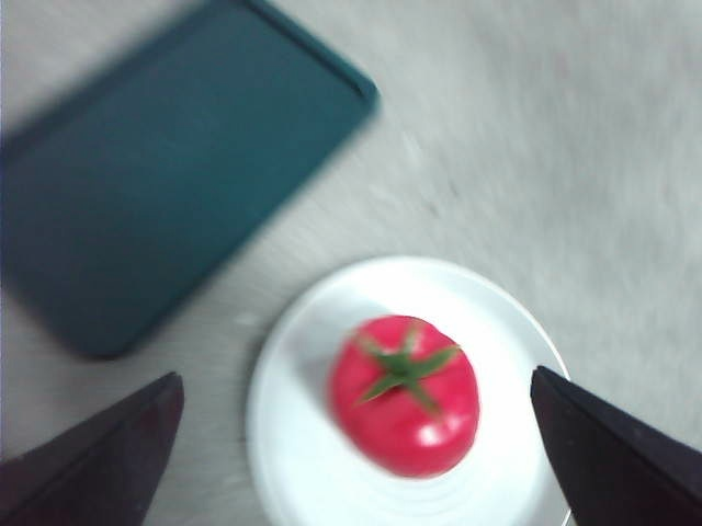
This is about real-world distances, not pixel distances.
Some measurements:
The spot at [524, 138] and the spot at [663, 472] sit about 340 mm from each other.
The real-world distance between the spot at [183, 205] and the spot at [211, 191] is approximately 20 mm.
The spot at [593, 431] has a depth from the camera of 94 mm.
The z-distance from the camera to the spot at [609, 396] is 315 mm.
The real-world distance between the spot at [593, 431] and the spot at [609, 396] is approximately 253 mm.
